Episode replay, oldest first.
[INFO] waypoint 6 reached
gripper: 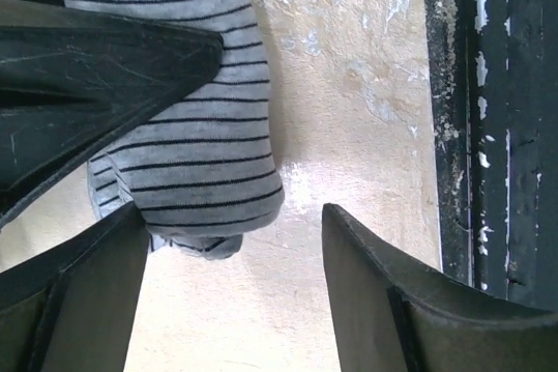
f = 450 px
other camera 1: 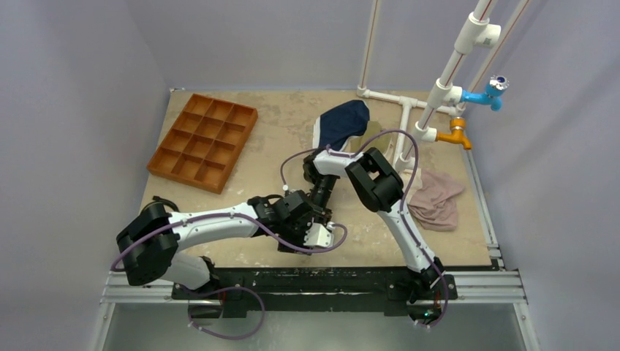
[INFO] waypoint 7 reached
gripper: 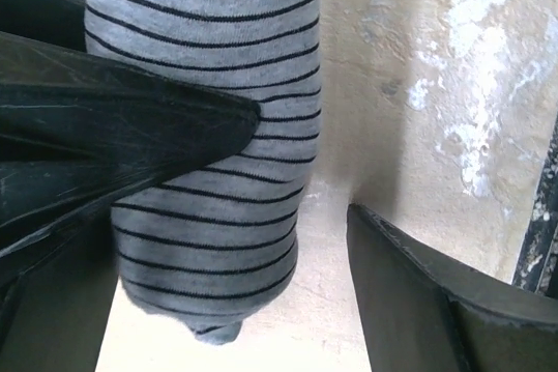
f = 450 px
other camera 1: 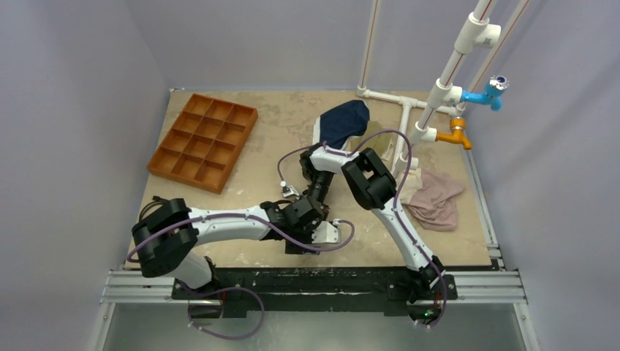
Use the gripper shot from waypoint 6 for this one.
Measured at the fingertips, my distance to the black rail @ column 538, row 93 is 11 centimetres.
